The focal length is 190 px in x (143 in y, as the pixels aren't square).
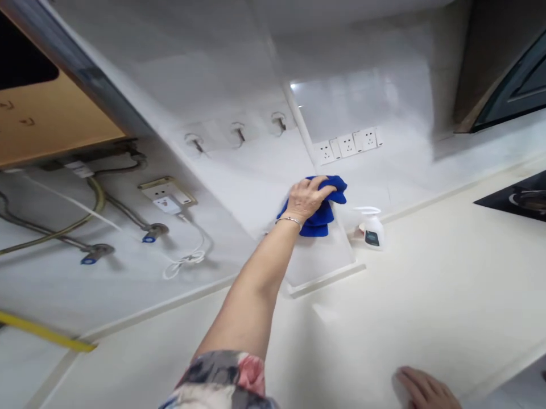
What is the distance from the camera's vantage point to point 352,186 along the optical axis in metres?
0.672

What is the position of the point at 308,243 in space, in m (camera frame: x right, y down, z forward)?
(0.109, 0.157, 0.553)

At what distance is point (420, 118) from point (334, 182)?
52.9 cm

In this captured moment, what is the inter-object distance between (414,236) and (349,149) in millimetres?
506

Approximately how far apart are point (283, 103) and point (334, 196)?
26.8 centimetres

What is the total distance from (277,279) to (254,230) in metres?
0.200

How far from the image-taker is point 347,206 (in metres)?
0.712

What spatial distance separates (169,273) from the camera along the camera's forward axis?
2.281ft

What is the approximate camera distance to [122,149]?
43.0cm

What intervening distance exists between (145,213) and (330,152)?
614mm

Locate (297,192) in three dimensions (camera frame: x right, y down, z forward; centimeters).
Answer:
(5.5, -3.5, 40.5)

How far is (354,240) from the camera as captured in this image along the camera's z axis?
786 mm

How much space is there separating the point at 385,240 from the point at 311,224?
1.294ft

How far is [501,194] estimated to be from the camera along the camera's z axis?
0.670 metres

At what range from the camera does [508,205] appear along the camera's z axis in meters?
0.670

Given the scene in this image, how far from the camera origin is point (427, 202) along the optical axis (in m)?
0.757

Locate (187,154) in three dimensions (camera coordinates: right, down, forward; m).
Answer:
(-0.146, -0.117, 0.367)

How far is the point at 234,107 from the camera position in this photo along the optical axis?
0.336m
